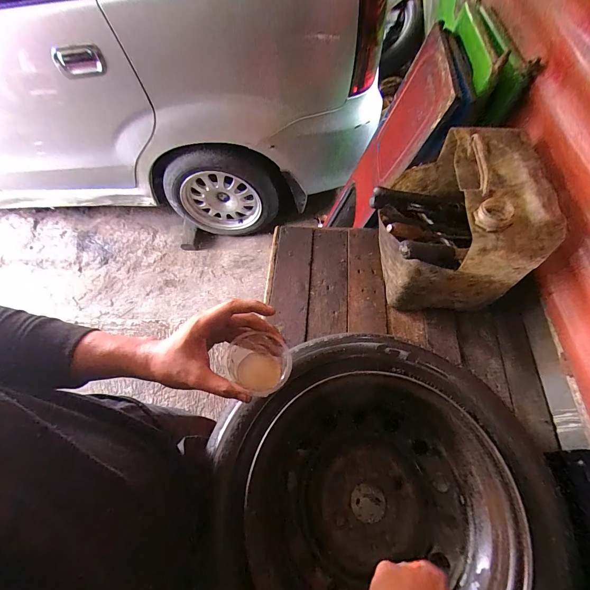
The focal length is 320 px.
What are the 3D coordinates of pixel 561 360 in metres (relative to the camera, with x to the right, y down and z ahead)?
(0.523, 0.128, 0.627)

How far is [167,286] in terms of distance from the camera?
1695mm

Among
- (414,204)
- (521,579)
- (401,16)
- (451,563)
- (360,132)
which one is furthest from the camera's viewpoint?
(401,16)

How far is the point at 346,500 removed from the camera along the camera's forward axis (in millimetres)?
533

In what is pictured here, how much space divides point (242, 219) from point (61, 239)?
1.028 metres

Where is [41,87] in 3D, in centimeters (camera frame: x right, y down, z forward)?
(-125.9, -103.1, 158.9)

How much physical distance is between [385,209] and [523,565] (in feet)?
1.965

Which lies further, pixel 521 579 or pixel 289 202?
pixel 289 202

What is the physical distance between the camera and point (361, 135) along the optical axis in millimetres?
1357

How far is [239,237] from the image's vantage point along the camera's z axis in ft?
5.970

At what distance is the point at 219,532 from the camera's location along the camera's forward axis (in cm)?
45.2

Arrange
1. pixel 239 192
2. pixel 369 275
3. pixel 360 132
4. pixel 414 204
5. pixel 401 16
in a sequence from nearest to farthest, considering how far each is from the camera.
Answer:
pixel 414 204, pixel 369 275, pixel 360 132, pixel 239 192, pixel 401 16

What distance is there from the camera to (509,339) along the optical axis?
0.740 meters

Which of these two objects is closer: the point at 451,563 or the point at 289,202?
the point at 451,563

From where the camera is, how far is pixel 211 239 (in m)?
1.820

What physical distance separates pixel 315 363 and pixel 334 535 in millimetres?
271

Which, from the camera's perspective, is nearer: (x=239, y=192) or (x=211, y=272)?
(x=239, y=192)

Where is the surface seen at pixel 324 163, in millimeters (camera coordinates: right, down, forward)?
(137, -600, 1462)

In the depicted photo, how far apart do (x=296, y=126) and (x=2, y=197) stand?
4.876ft

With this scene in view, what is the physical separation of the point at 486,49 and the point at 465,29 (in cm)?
17.4

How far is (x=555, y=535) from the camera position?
1.445ft

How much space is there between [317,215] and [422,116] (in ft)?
3.013

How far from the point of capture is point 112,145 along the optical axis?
4.796 feet
